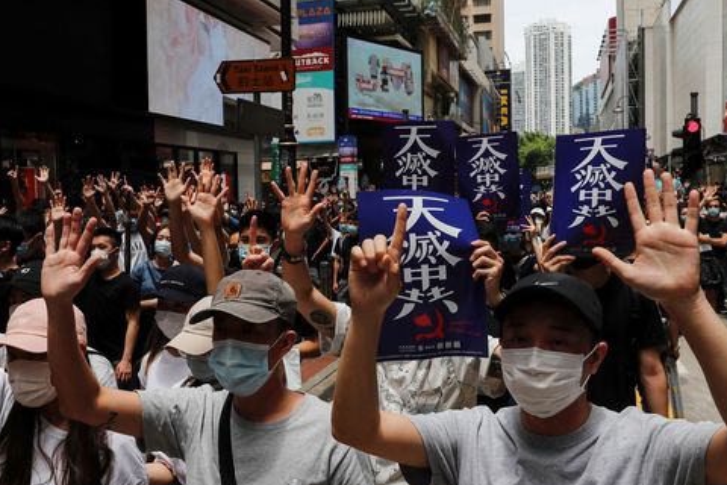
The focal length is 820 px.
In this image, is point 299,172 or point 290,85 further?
point 290,85

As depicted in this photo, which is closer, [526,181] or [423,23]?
[526,181]

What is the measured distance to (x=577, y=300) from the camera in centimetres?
196

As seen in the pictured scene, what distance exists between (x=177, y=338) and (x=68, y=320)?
782mm

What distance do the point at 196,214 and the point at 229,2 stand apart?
2169 cm

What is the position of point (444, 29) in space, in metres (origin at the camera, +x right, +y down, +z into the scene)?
(5.88, -15.53, 59.99)

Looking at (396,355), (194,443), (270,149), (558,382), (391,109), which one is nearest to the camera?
(558,382)

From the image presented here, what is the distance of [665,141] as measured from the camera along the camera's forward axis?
257 ft

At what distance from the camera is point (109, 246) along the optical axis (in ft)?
19.1

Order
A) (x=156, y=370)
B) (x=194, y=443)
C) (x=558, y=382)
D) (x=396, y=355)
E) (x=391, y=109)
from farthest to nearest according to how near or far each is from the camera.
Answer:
(x=391, y=109), (x=156, y=370), (x=396, y=355), (x=194, y=443), (x=558, y=382)

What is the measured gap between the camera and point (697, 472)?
183 centimetres

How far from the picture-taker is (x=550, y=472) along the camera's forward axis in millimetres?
1912

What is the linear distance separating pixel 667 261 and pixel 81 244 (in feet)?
4.85

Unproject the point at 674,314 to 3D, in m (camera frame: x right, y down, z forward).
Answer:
(0.65, 0.15, 1.74)

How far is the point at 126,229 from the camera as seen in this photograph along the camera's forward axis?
7871mm

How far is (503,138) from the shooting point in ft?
17.7

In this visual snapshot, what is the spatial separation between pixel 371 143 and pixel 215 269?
160 ft

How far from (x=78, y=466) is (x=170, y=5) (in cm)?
1832

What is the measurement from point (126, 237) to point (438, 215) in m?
5.39

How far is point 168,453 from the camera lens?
239cm

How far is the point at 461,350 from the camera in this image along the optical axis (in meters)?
3.05

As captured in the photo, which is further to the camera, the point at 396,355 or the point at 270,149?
the point at 270,149

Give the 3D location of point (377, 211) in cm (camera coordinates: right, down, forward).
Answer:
(5, -12, 307)
